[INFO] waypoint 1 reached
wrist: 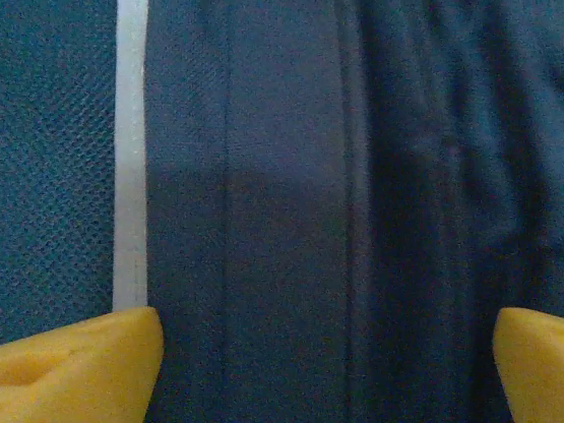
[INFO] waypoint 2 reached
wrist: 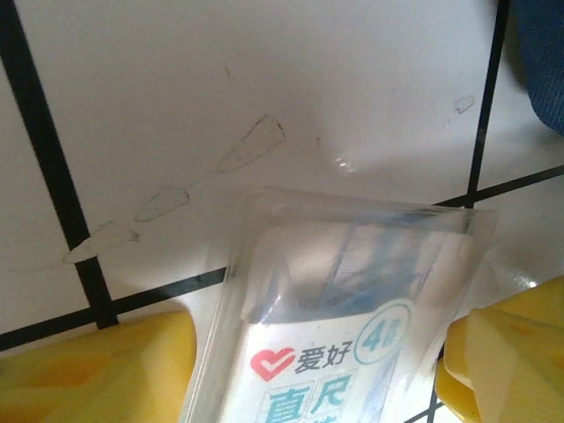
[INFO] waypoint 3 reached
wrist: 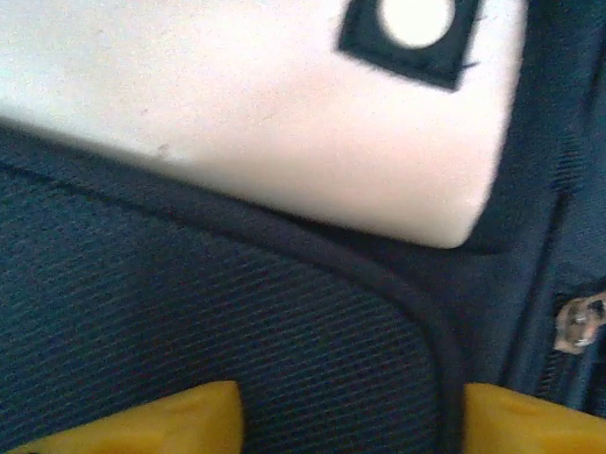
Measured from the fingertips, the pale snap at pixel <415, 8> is 0.08 metres away.
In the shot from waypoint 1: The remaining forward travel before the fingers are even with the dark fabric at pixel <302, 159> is 0.02 metres.
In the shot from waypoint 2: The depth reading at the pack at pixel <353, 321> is 0.10 metres.
